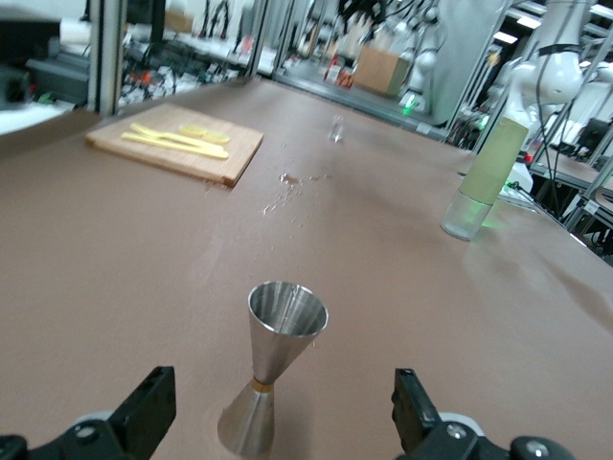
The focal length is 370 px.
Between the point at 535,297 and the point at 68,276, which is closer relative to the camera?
the point at 68,276

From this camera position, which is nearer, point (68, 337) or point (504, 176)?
point (68, 337)

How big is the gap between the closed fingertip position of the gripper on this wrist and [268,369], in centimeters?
7.3

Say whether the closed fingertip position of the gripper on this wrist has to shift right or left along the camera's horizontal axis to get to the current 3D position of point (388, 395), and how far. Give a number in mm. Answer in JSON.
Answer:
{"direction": "right", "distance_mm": 81}

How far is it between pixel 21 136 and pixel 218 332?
1.508 feet

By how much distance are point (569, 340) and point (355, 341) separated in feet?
1.132

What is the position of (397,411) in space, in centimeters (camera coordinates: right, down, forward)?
(3.4, 6.8, 14.2)

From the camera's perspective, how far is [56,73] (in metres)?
0.688

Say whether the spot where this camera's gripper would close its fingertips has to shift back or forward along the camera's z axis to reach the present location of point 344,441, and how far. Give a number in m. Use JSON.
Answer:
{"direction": "forward", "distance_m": 0.115}

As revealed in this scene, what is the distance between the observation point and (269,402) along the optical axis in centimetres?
25.6

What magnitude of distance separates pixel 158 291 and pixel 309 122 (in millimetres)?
1024

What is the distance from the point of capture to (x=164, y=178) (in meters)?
0.561

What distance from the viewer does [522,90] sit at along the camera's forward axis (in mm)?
1055

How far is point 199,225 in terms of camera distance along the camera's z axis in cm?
48.0

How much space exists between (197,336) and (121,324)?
2.51 inches

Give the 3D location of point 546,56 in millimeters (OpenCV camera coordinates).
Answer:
(628, -472, 976)

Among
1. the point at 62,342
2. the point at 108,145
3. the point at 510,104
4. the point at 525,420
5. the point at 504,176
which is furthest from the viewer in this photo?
the point at 510,104

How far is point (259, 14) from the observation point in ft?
5.365

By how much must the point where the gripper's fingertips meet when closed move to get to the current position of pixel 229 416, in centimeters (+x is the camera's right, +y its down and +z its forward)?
(-4.7, 6.9, 10.1)

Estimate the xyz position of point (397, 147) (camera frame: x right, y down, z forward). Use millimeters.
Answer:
(327, -322, 1374)

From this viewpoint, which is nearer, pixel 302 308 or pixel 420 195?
pixel 302 308

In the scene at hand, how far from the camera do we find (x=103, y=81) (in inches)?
25.97

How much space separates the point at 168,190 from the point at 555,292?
2.176 ft

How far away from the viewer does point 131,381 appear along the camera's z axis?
26.9 centimetres

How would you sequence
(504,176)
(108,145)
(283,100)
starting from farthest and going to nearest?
(283,100)
(504,176)
(108,145)

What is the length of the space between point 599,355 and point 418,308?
27.1 centimetres

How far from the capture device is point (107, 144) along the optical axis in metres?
0.577
